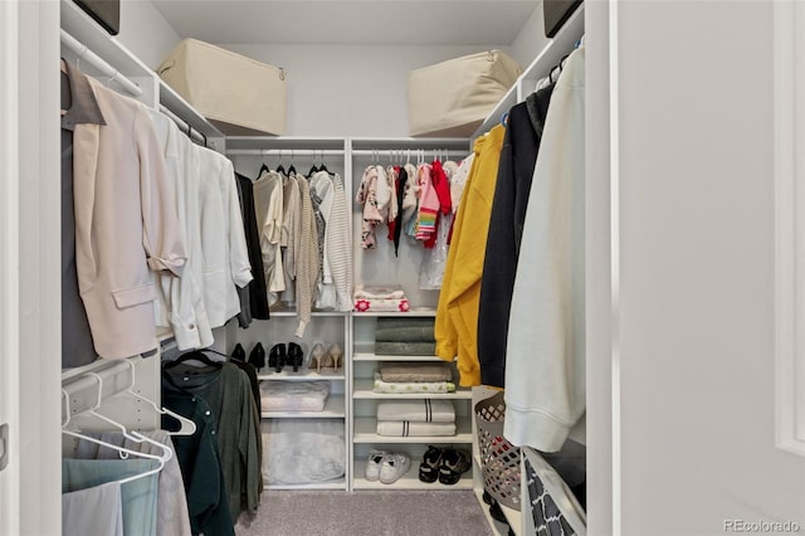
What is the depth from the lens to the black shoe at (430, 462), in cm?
238.7
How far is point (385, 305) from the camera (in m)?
2.37
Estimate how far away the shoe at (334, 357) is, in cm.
251.0
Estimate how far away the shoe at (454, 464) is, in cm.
237.7
